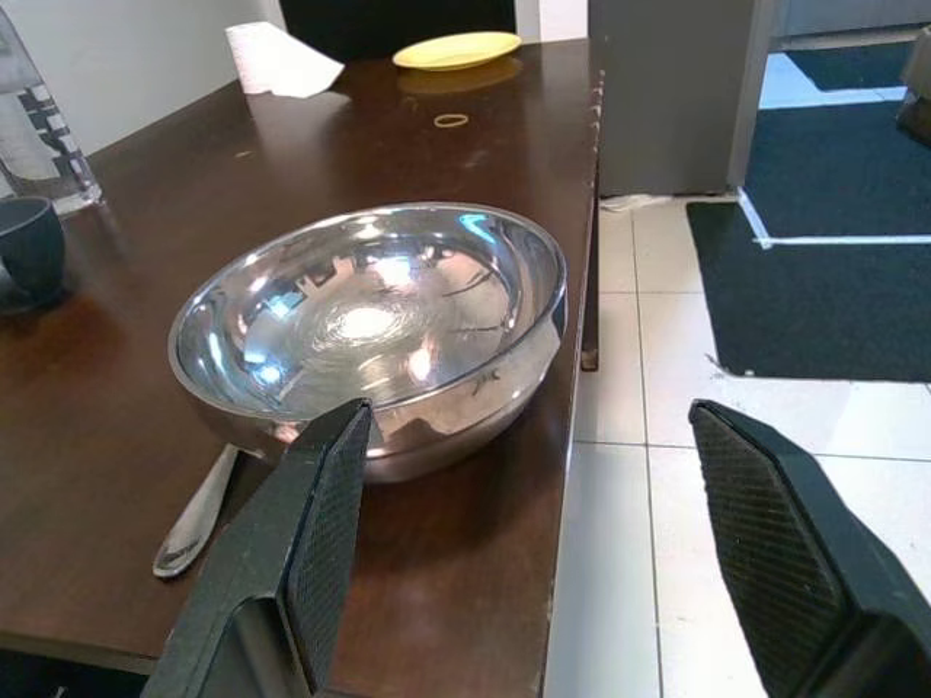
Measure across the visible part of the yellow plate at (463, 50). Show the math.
Actual span ~ 20.3 cm
Opposite edges: (393, 62), (521, 41)
Apparent span = sqrt((521 - 393)**2 + (62 - 41)**2) = 130 px
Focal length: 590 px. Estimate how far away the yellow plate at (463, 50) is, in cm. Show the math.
Distance = focal length * actual span / apparent span = 590 * 20.3 / 130 = 92.1 cm
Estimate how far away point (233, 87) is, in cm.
104.4
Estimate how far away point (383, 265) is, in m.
0.312
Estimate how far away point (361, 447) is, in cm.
10.0
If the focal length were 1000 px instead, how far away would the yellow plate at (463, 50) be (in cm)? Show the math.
Distance = focal length * actual span / apparent span = 1000 * 20.3 / 130 = 156.2 cm
